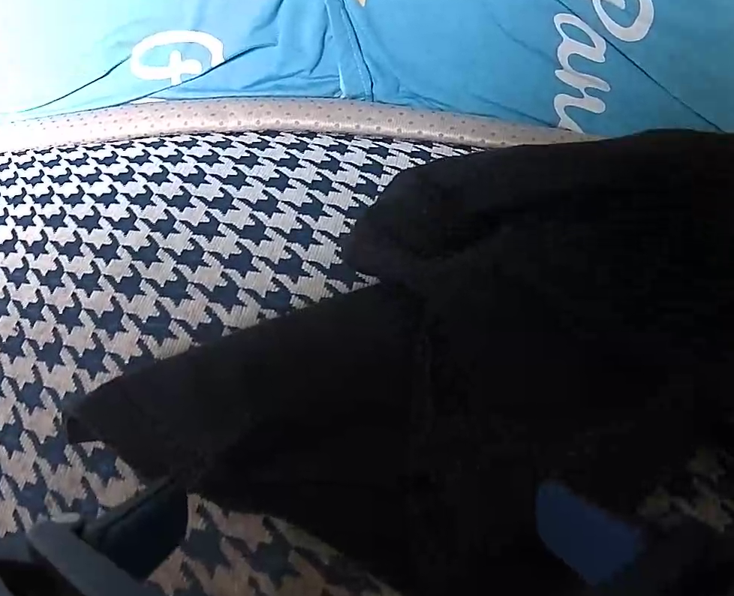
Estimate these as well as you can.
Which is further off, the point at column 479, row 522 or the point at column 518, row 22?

The farther one is the point at column 518, row 22.

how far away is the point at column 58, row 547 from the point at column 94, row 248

I get 224 millimetres.

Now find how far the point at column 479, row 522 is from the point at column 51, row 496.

Approximately 154 millimetres.

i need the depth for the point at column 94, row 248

Its depth is about 267 millimetres.

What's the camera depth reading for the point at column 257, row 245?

The camera is 266 millimetres from the point at column 257, row 245.

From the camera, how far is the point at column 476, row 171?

Roughly 207 millimetres from the viewpoint.

